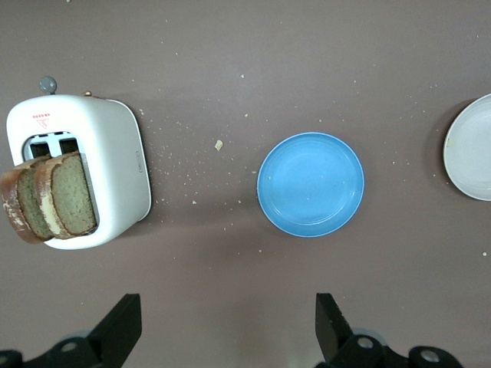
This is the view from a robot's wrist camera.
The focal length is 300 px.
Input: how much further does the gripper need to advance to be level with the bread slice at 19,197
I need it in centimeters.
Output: 19.1 centimeters
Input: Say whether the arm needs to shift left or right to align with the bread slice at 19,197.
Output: Left
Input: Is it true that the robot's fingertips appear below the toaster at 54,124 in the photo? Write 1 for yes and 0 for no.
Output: 1
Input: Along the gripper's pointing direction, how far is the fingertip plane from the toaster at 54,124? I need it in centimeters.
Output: 24.7 centimeters
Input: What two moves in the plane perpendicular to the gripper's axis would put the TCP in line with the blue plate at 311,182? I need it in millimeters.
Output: Right: 130 millimeters, up: 36 millimeters
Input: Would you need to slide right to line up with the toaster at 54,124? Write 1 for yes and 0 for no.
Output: 0
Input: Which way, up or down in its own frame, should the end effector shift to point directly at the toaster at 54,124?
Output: Up
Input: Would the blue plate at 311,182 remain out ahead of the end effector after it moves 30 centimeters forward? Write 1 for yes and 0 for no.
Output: 1
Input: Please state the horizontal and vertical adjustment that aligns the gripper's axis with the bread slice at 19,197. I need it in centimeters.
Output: Left: 26.3 centimeters, up: 3.3 centimeters
